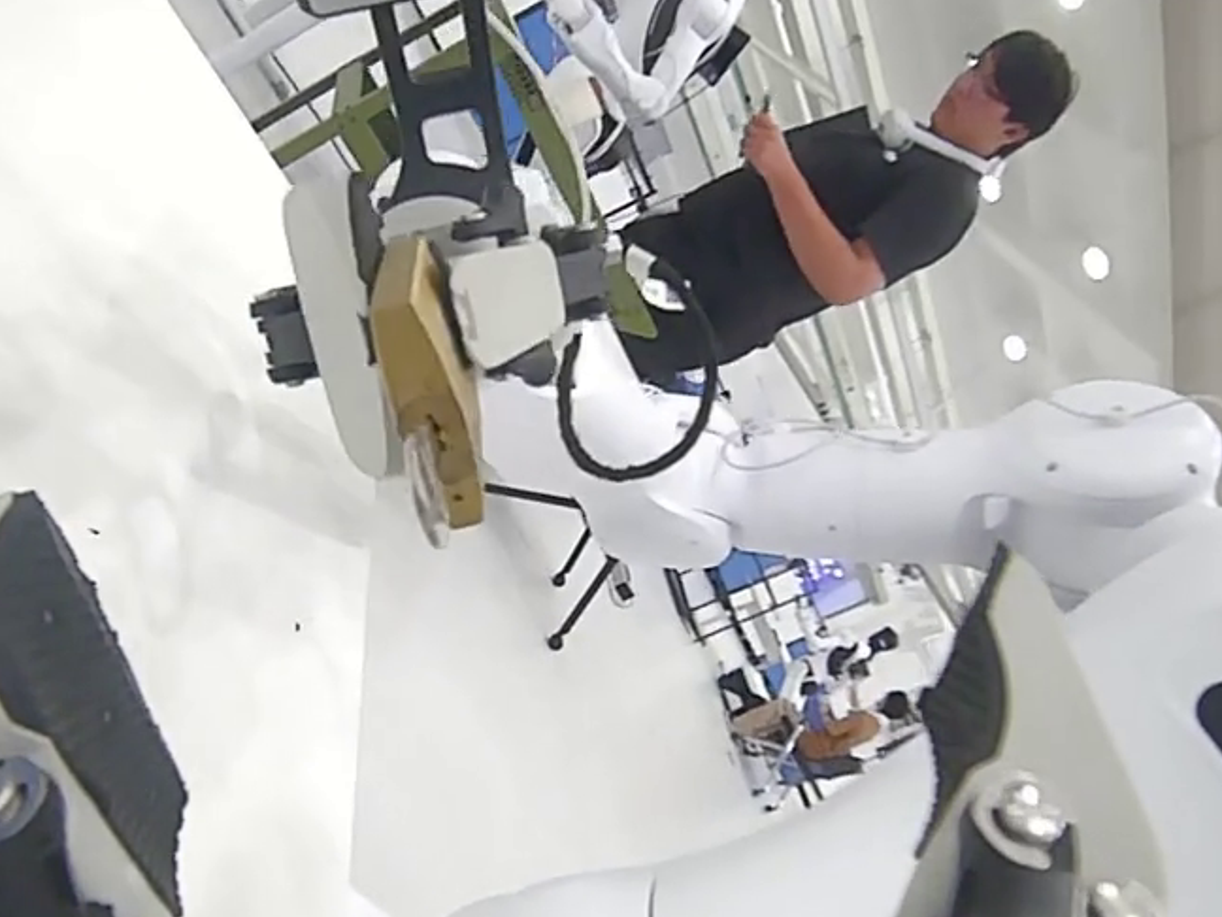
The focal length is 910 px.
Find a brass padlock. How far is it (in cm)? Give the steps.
Location: (412, 351)
Endpoints: (395, 249), (472, 525)
Span in the image = √((472 − 395)² + (525 − 249)²) = 287 px
Physical span ≈ 5.1 cm
Distance = focal length × physical span ÷ span in the image = 910 × 5.1 ÷ 287 = 16.2 cm
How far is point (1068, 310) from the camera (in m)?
5.112
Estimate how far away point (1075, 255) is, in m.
4.892
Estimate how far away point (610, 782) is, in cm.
325.1
